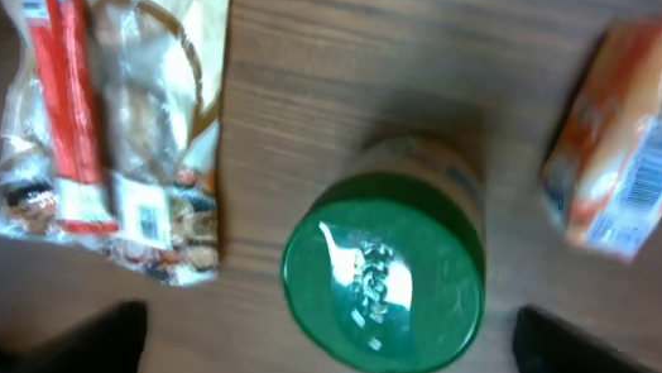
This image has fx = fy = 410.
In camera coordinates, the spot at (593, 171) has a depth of 12.9 centimetres.
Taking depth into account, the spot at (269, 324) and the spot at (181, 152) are 12.3 centimetres apart.
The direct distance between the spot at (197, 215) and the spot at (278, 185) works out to 5.0 centimetres.
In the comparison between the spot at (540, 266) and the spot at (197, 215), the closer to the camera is the spot at (540, 266).
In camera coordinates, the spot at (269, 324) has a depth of 26.4 centimetres.
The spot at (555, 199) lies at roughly 15.0 centimetres from the camera.
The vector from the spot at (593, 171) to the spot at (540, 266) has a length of 8.0 centimetres.
